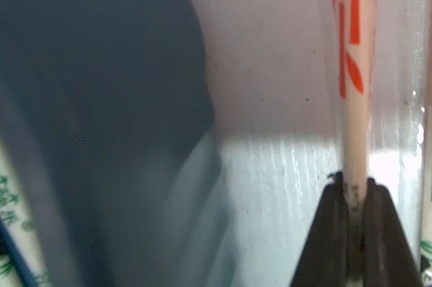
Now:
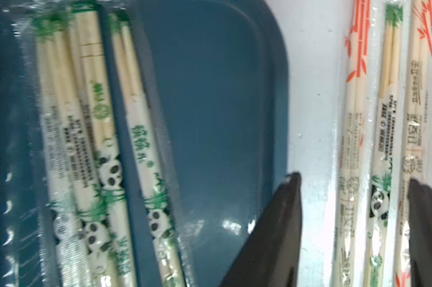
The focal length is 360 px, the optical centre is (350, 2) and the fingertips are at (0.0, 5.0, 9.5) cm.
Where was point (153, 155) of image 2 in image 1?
[27, 215]
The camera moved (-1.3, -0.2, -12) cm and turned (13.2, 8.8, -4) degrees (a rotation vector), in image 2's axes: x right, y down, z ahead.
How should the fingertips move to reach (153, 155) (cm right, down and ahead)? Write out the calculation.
In image 1: (27, 215)
Lens distortion: small
Corrected for the turn = (27, 215) rotated by (-13.2, -8.8, 4) degrees = (-206, 374)
Disparity in x = -206 - 153 = -359 px
Pixels from centre = -206 - 350 = -556 px
Depth = (focal length · move right - pixels from centre · move ahead) / disparity = (360 · (-1.3) - (-556) · (-12)) / (-359) = (-468 - 6672) / (-359) = -7140 / (-359) = 19.9 cm
Right of the camera ≈ -10.9 cm
Down from the camera ≈ 7.9 cm
From the fingertips = (right, down, depth) - fingertips = (-10.9, 7.9, 19.9) - (0.0, 5.0, 9.5) = (-10.9, 2.9, 10.4) cm
Between the fingers? no
